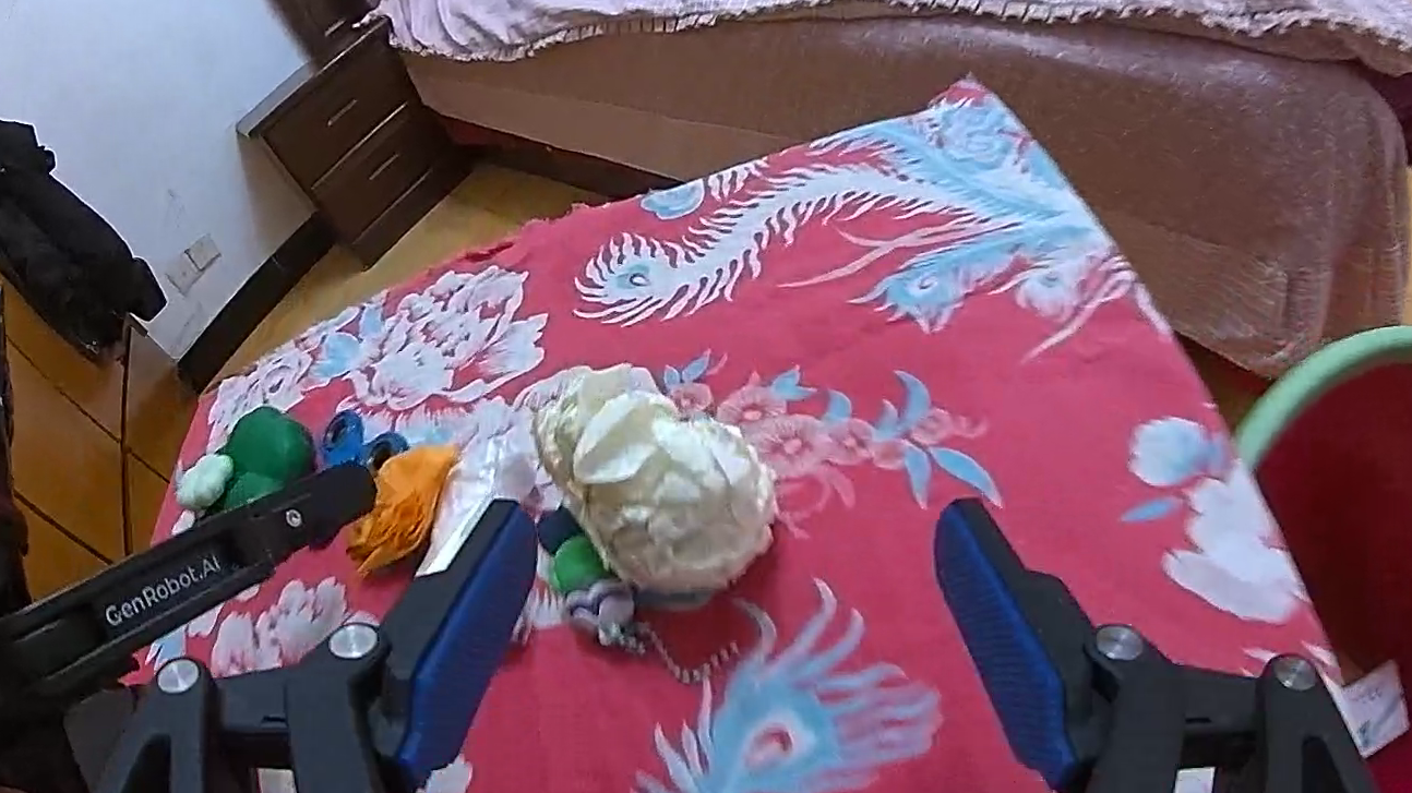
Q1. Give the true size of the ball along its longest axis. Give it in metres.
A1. 0.070 meters

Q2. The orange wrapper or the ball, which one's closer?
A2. The ball

